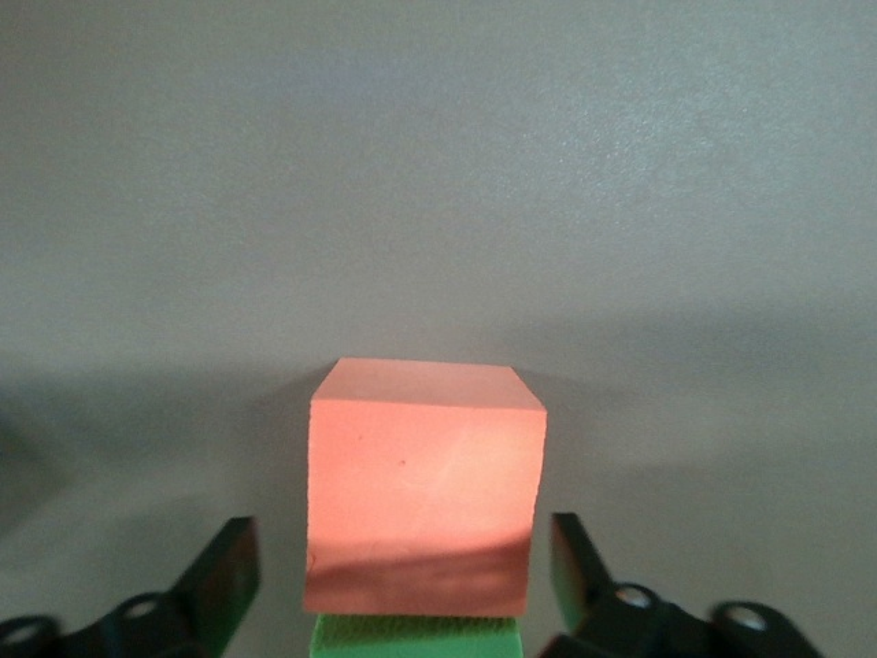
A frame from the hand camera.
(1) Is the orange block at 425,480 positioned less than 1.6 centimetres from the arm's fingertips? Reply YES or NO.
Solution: NO
